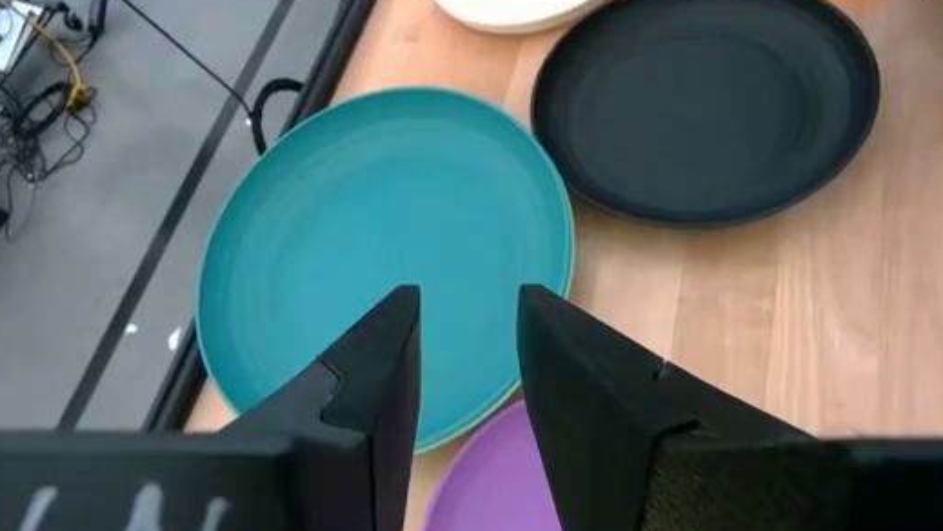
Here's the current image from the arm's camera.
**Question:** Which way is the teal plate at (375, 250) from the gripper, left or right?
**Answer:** left

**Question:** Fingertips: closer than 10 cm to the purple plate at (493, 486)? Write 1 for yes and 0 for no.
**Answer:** 0

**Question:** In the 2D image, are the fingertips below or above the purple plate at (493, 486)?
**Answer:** above

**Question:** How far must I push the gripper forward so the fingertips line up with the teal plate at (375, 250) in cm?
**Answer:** 27.6

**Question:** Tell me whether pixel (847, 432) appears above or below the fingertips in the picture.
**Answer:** below

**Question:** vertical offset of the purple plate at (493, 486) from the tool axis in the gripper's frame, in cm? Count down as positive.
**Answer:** 18.4

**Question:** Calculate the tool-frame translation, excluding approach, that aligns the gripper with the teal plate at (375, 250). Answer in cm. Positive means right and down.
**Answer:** -3.9, 10.3

